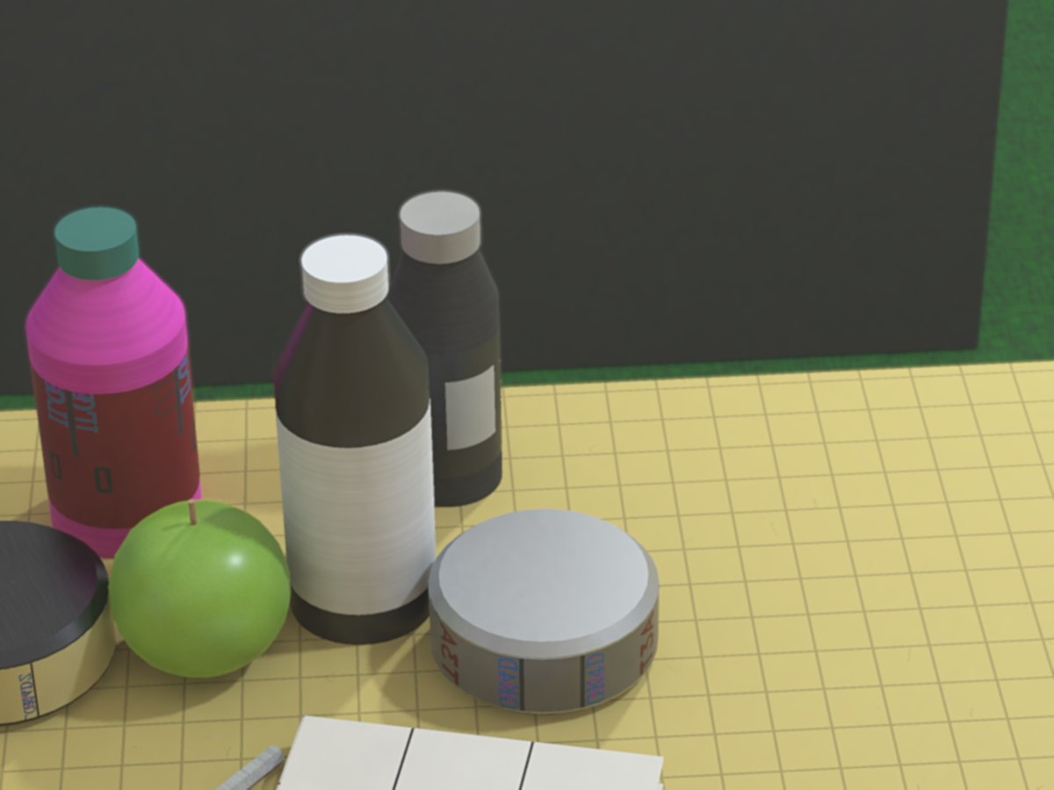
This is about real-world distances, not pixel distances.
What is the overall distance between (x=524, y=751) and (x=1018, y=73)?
205.3cm

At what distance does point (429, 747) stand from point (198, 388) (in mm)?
1561

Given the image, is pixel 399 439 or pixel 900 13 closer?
pixel 399 439

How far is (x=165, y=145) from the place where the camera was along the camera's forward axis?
2.498 metres

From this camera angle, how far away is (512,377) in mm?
2647

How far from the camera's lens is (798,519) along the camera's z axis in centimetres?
122.9

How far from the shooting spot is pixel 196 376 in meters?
2.632

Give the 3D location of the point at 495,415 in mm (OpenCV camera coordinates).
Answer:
(-12, 8, 1226)

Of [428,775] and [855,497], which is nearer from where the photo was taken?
[428,775]

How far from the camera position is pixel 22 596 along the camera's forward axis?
1142mm

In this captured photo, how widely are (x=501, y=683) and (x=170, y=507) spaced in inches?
5.42

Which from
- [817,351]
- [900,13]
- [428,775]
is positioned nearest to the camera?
[428,775]

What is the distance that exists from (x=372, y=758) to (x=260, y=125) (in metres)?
1.444

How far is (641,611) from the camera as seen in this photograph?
3.719ft

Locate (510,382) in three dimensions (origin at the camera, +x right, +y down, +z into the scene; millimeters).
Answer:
(-14, -11, 2642)

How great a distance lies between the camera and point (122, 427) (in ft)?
3.863

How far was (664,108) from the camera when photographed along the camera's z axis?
2.507 metres

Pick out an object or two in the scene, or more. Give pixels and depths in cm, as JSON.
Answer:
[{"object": "can", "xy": [544, 611], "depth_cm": 113.1}]
